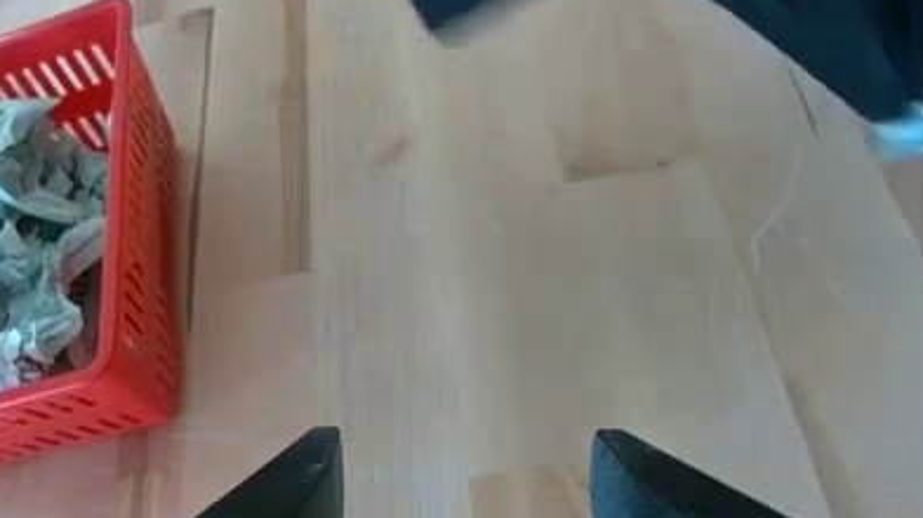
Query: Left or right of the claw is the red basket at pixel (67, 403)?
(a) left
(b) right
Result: (a) left
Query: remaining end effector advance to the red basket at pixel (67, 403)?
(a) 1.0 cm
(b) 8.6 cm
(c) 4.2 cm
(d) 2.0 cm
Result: (b) 8.6 cm
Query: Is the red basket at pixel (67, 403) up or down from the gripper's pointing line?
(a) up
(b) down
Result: (b) down
